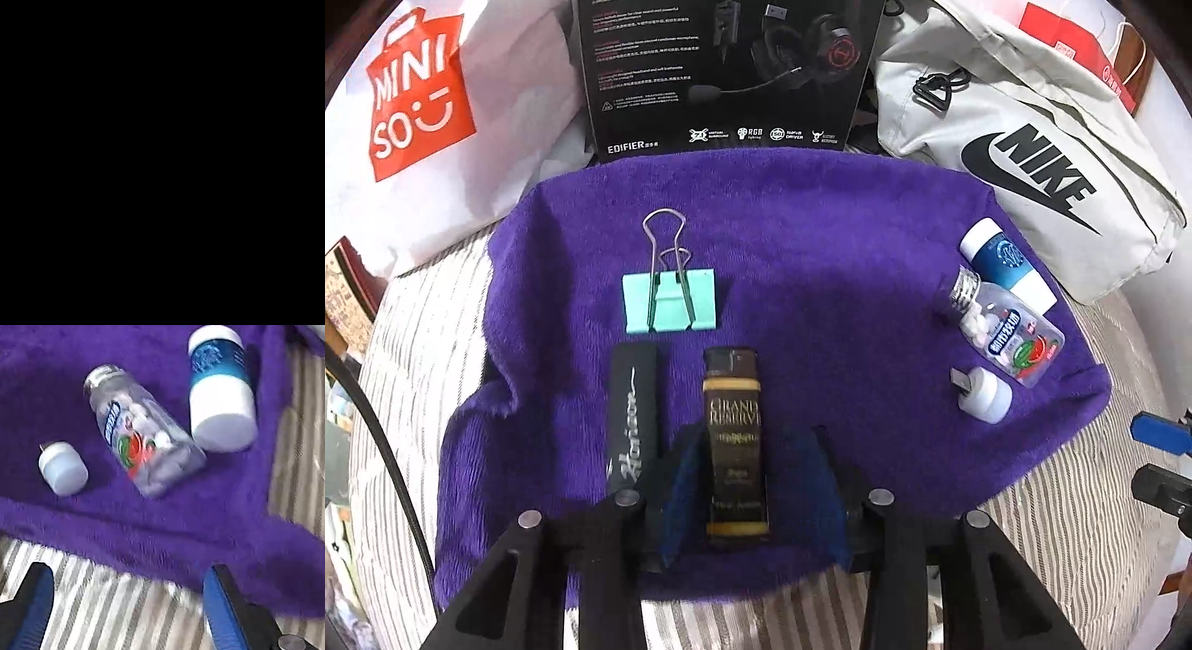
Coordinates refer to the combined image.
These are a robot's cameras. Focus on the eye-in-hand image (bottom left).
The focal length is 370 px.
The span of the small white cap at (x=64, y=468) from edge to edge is 0.024 m.
